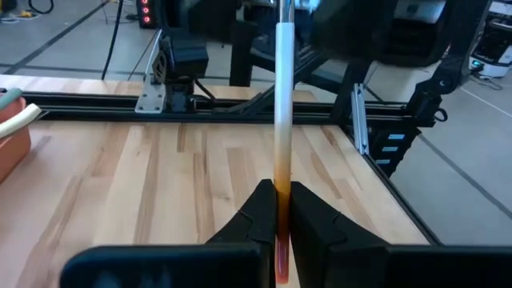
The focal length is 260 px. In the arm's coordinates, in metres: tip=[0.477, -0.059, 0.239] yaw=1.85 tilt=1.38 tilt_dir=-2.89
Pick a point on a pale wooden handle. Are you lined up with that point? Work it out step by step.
Pale wooden handle: at (285, 95)
Where the gripper would land if it went straight down: (282, 191)
Offset right in the picture ~ -0.006 m
Offset up in the picture ~ 0.001 m
Picture right, in the arm's axes = (cos(yaw), sin(yaw)) = (cos(1.85), sin(1.85)) = (-0.276, 0.961)
Picture up, in the arm's axes = (-sin(yaw), cos(yaw)) = (-0.961, -0.276)
Move = offset right * picture right + offset up * picture up = -0.006 * (-0.276, 0.961) + 0.001 * (-0.961, -0.276) = (0.001, -0.006) m
Target = tip + move = (0.477, -0.059) + (0.001, -0.006) = (0.478, -0.065) m
Length of the move = sqrt(0.001**2 + (-0.006)**2) = 0.006 m
Lined up (within 0.02 m)? 0.006 < 0.02, so yes
